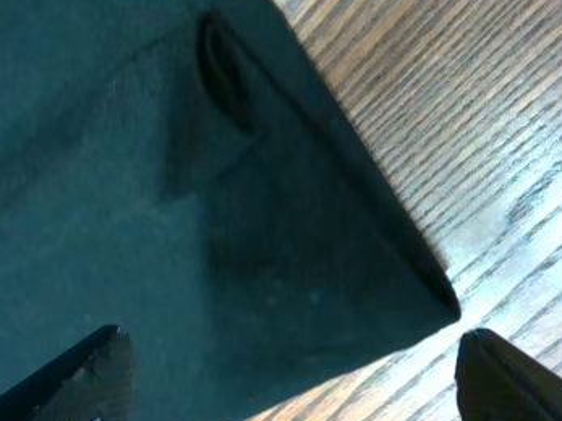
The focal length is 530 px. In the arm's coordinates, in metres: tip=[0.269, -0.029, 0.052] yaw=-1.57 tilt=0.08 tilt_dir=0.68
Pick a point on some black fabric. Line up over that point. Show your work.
Black fabric: at (76, 164)
Where the gripper would land: (304, 208)
Gap right in the image ≈ -0.066 m
Gap up in the image ≈ 0.012 m
Image right, in the arm's axes = (cos(yaw), sin(yaw)) = (cos(-1.57), sin(-1.57)) = (0.001, -1.000)
Image up, in the arm's axes = (-sin(yaw), cos(yaw)) = (1.000, 0.001)
Move = gap right · image right + gap up · image up = -0.066 · (0.001, -1.000) + 0.012 · (1.000, 0.001) = (0.012, 0.066) m
New position = tip + move = (0.269, -0.029) + (0.012, 0.066) = (0.281, 0.037) m
Length of the move = √(0.012² + 0.066²) = 0.067 m
Lined up already (within 0.02 m)? 0.067 ≥ 0.02, so no
